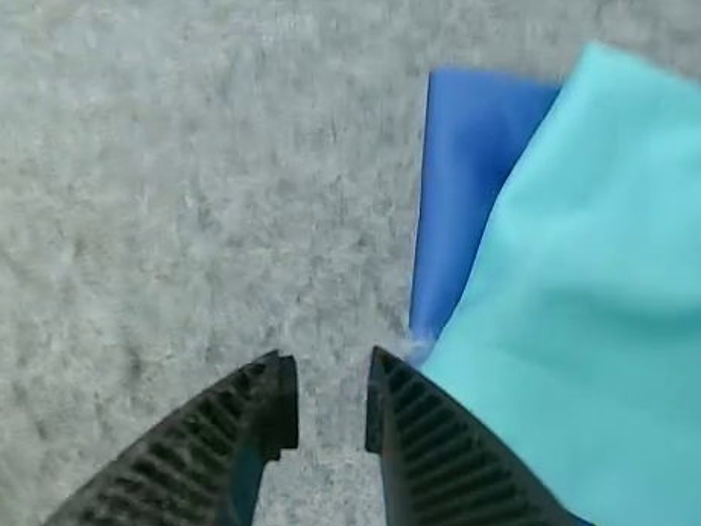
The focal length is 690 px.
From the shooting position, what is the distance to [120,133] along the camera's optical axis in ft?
0.903

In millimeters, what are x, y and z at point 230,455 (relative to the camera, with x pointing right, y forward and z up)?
(-18, 104, -29)

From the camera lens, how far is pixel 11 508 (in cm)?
26.2

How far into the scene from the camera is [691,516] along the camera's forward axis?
19.1 cm

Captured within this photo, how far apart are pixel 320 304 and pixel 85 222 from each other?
0.100 metres

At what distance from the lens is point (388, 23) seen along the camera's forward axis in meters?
0.266

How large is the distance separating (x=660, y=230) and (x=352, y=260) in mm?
105

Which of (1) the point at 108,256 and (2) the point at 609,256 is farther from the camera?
(1) the point at 108,256

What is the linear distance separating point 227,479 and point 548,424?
122 mm

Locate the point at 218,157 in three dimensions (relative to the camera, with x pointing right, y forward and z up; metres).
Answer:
(-0.051, 0.269, 0.041)

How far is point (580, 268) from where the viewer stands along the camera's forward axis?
19.7 centimetres

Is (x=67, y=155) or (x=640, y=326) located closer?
(x=640, y=326)

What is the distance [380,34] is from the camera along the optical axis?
266 millimetres

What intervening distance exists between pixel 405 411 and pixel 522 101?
0.469 ft

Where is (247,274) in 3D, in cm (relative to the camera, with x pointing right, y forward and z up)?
(-3.9, 26.1, -0.4)

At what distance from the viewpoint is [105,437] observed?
260mm

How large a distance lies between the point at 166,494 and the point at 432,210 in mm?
151

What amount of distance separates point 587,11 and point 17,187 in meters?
0.229

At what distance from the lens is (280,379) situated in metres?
0.129

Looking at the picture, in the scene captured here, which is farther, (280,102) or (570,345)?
(280,102)

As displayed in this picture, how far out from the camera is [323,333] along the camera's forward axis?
0.254m
